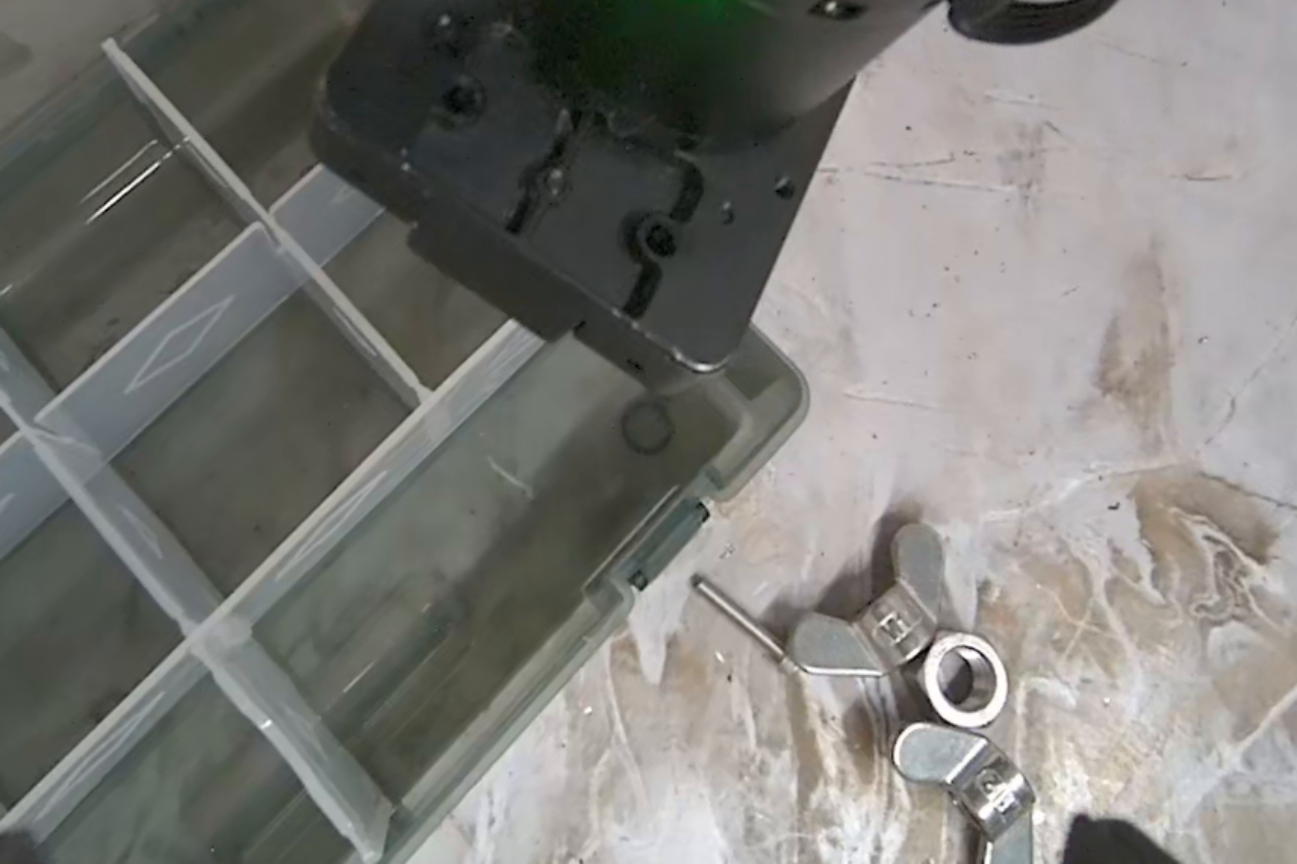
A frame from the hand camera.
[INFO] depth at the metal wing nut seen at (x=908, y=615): 28 centimeters
